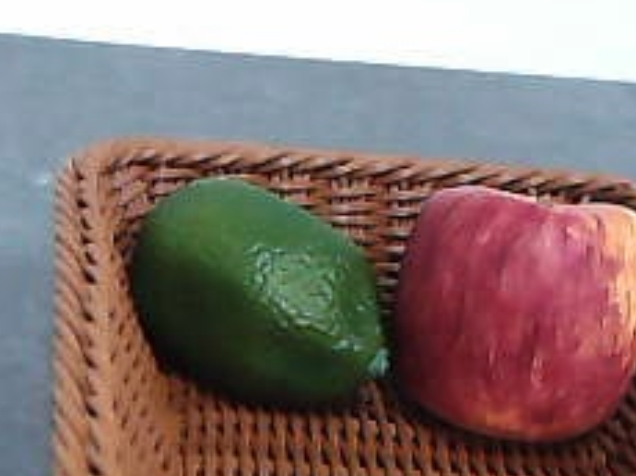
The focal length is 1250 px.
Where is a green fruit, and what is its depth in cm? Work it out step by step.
Location: (255, 297)
Edges: (139, 239), (384, 362)
Size in the image = √((384 - 139)² + (362 - 239)²) = 274 px
Physical size ≈ 8.0 cm
Distance from the camera = focal length · physical size / size in the image = 1250 · 8.0 / 274 = 36.5 cm
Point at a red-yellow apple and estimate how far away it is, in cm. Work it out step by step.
Location: (526, 300)
Edges: (506, 438), (539, 200)
Size in the image = √((539 - 506)² + (438 - 200)²) = 240 px
Physical size ≈ 6.5 cm
Distance from the camera = focal length · physical size / size in the image = 1250 · 6.5 / 240 = 33.9 cm
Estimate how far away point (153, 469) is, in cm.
31.4
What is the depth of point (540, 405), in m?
0.34
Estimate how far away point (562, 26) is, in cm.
71.7
